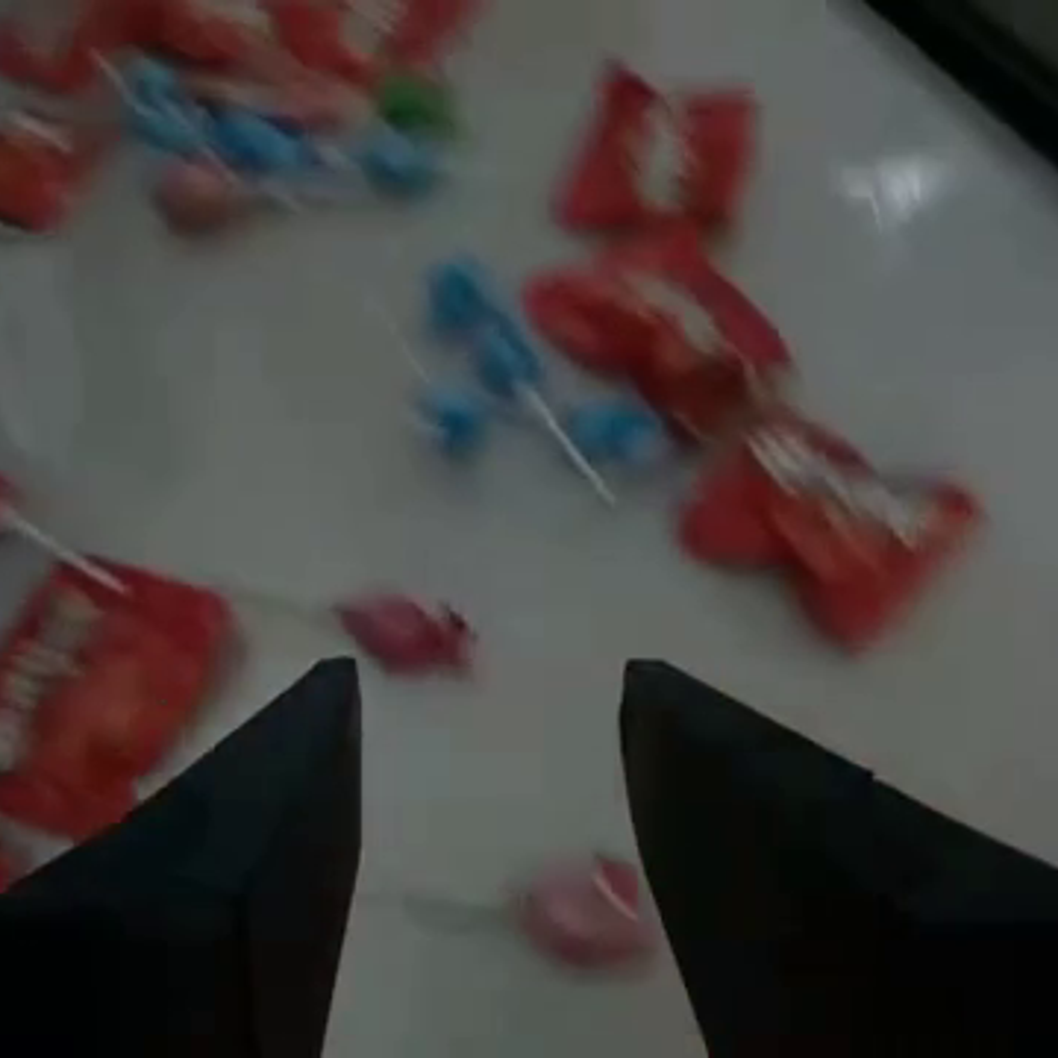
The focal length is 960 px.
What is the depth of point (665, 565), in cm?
30.5
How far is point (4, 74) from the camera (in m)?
0.452
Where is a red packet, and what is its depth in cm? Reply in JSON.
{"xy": [92, 686], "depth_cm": 28.2}
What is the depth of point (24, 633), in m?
0.301
